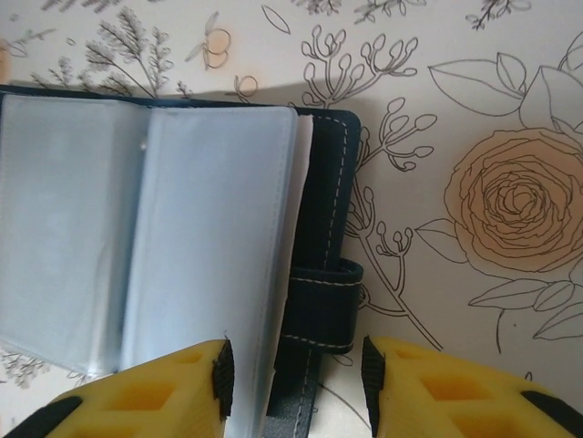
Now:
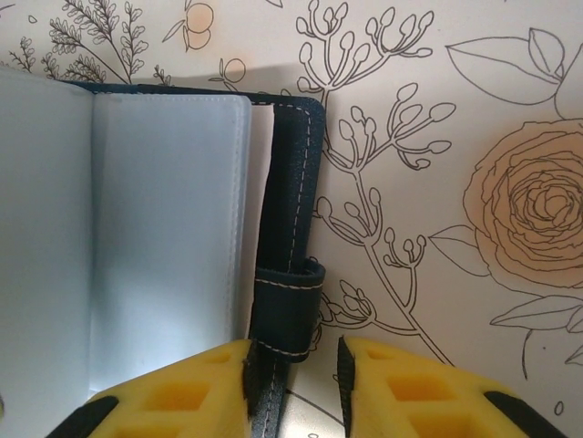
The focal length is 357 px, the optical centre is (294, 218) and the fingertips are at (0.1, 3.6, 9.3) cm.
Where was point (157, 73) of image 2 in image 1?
[179, 88]
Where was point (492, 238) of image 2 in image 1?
[469, 230]
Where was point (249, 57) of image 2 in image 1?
[260, 74]
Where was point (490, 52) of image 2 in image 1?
[465, 72]
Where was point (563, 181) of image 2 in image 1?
[527, 180]
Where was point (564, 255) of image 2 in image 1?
[530, 244]
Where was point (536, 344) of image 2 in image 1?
[507, 322]
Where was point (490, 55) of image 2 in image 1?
[465, 74]
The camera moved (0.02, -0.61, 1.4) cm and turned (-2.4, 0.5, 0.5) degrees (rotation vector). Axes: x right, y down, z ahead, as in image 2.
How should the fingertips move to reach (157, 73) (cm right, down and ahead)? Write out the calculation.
Same point in image 1: (179, 88)
Lens distortion: small
Without the rotation = (179, 88) rotated by (2.4, -0.5, -0.5) degrees = (172, 71)
Disparity in x = 172 - 157 = 15 px
Pixels from centre = 172 - 294 = -122 px
Depth = (focal length * move right - pixels from centre * move ahead) / disparity = (357 * 0.02 - (-122) * 1.4) / 15 = (7.14 - (-170.8)) / 15 = 177.94 / 15 = 11.9 cm
Right of the camera = (x - centre x) * depth / focal length = (157 - 294) * 11.9 / 357 = -4.6 cm
Down from the camera = (y - centre y) * depth / focal length = (73 - 218) * 11.9 / 357 = -4.8 cm
From the fingertips = (right, down, depth) - fingertips = (-4.6, -4.8, 11.9) - (0.1, 3.6, 9.3) = (-4.7, -8.4, 2.6) cm
Between the fingers? no
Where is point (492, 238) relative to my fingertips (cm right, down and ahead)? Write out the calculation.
Same point in image 1: (469, 230)
Lens distortion: small
Without the rotation = (469, 230) rotated by (2.4, -0.5, -0.5) degrees = (465, 214)
Disparity in x = 465 - 492 = -27 px
Pixels from centre = 465 - 294 = 171 px
Depth = (focal length * move right - pixels from centre * move ahead) / disparity = (357 * 0.02 - 171 * 1.4) / (-27) = (7.14 - 239.4) / (-27) = -232.26 / (-27) = 8.6 cm
Right of the camera = (x - centre x) * depth / focal length = (492 - 294) * 8.6 / 357 = 4.8 cm
Down from the camera = (y - centre y) * depth / focal length = (238 - 218) * 8.6 / 357 = 0.5 cm
From the fingertips = (right, down, depth) - fingertips = (4.8, 0.5, 8.6) - (0.1, 3.6, 9.3) = (4.7, -3.1, -0.7) cm
Between the fingers? no
